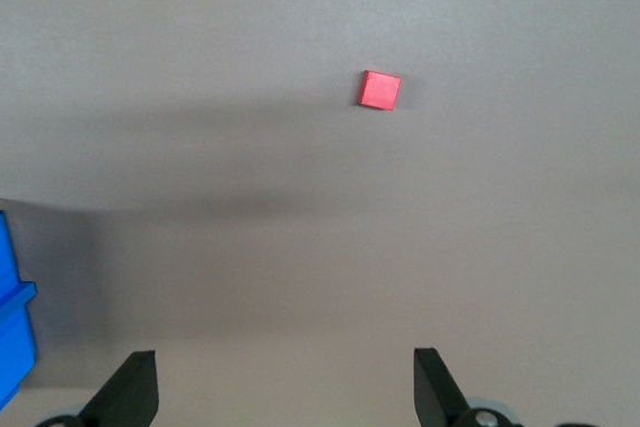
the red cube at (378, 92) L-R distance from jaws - 3.1in right
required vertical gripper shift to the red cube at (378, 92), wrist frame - 5.3in up
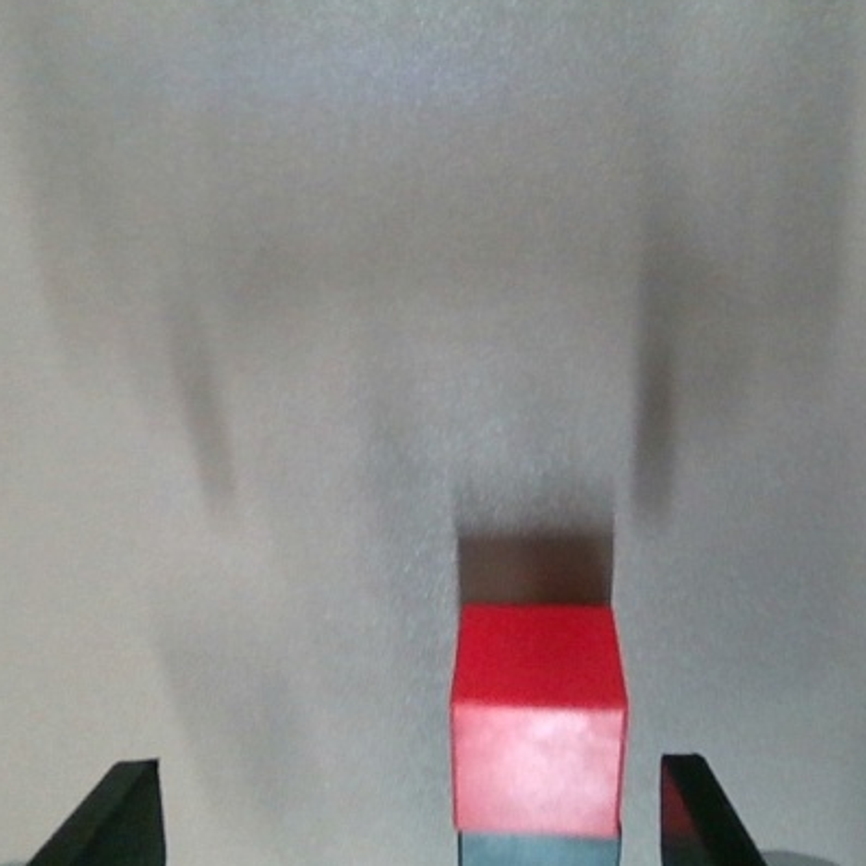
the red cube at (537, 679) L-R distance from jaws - 1.0in right
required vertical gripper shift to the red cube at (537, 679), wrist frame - 0.6in up
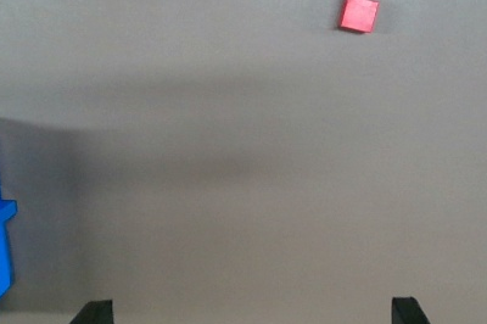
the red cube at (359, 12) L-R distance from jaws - 3.8in right
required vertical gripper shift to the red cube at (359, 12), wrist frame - 6.0in up
